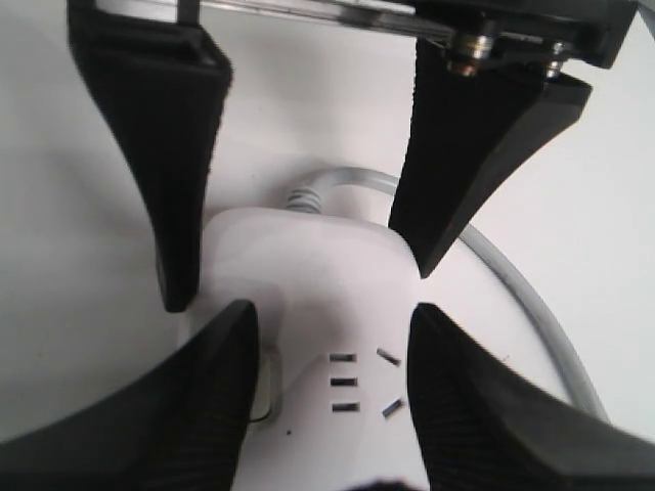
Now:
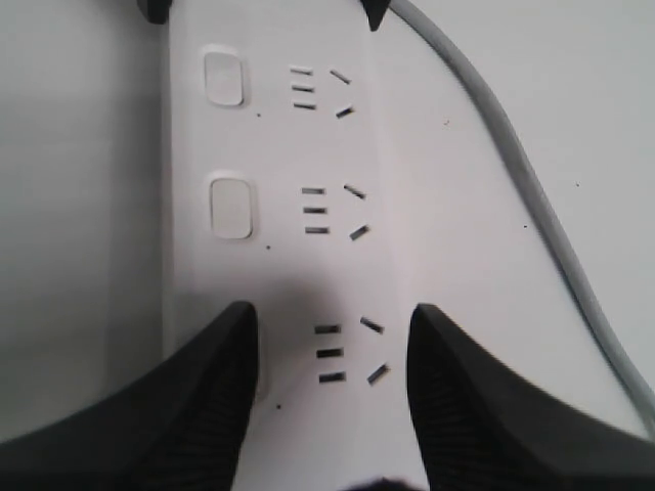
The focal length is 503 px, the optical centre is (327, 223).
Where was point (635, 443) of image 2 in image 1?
on the gripper
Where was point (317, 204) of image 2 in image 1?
out of view
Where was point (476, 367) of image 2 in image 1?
on the gripper
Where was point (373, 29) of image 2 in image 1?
[423, 277]
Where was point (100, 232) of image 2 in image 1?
out of view
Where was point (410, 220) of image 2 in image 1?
out of view
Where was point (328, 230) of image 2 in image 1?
out of view
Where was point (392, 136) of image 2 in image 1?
hidden
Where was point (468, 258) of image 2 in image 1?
out of view
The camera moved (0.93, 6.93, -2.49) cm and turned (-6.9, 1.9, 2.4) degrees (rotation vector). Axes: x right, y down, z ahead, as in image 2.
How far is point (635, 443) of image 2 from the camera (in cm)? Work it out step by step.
In image 1: it moves with the camera, so can't triangulate
Estimated depth ~ 6.3 cm
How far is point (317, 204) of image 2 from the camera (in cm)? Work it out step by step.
In image 1: out of view, so can't triangulate
Estimated depth ~ 15.5 cm
